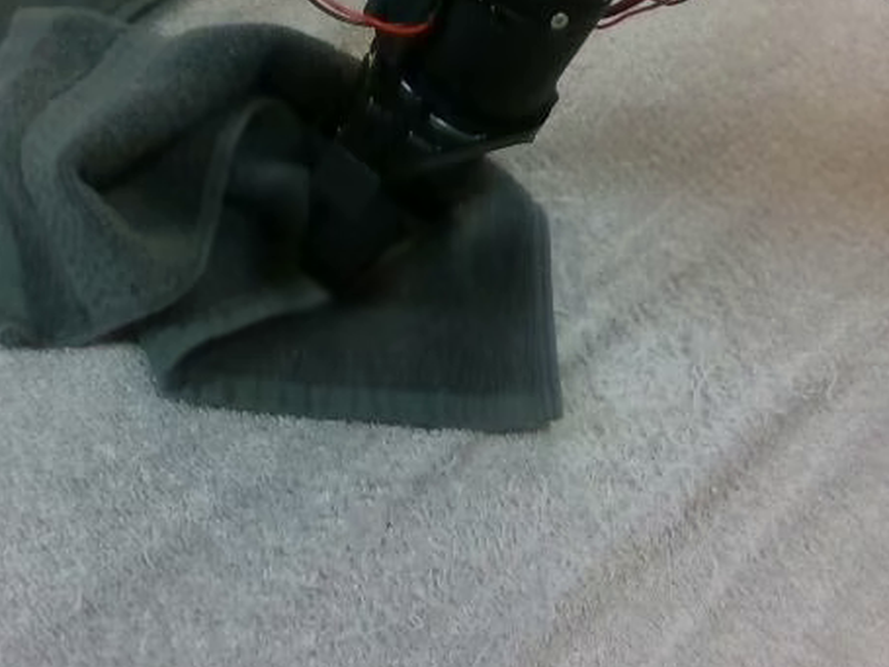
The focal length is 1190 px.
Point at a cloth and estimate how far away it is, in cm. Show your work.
Location: (143, 200)
Edges: (251, 407), (289, 32)
Apparent size = √((289 - 251)² + (407 - 32)²) = 377 px
Physical size ≈ 14.6 cm
Depth = focal length · physical size / apparent size = 1190 · 14.6 / 377 = 46.1 cm
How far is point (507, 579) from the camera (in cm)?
41.6
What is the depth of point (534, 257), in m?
0.484
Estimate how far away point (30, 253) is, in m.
0.422
